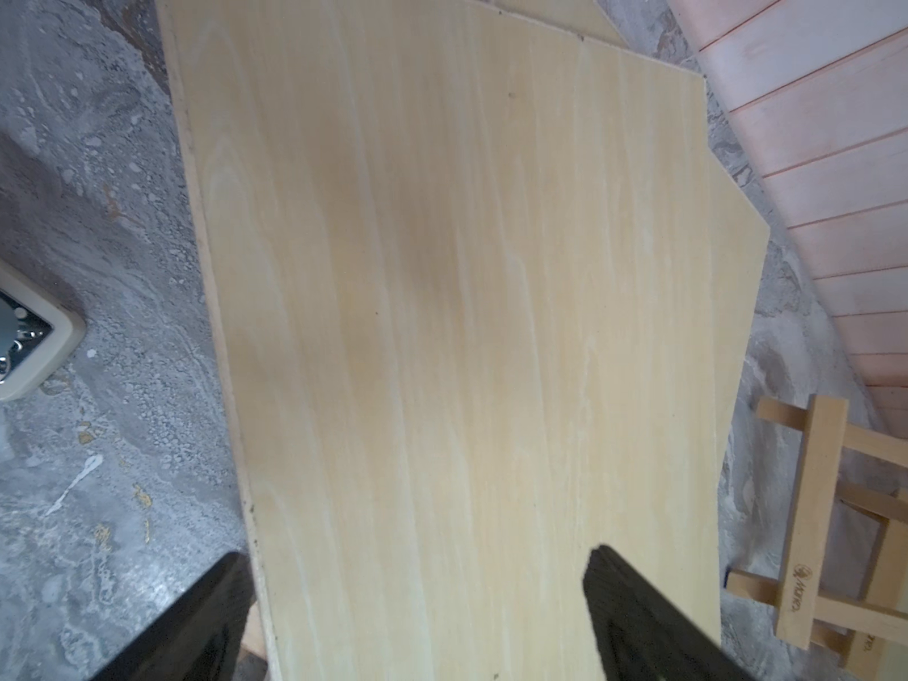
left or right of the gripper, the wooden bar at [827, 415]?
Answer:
Right.
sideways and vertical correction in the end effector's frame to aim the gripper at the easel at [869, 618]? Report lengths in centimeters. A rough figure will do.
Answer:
34 centimeters to the right, 21 centimeters down.
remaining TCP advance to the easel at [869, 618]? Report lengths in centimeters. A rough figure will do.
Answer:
11 centimeters.
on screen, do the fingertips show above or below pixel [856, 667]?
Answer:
Above.
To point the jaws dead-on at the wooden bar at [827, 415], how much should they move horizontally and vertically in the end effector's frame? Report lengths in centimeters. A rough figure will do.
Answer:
32 centimeters to the right, 9 centimeters down.
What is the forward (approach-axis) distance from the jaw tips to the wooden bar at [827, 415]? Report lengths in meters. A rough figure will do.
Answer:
0.18 meters.
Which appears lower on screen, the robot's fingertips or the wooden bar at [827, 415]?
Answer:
The robot's fingertips.
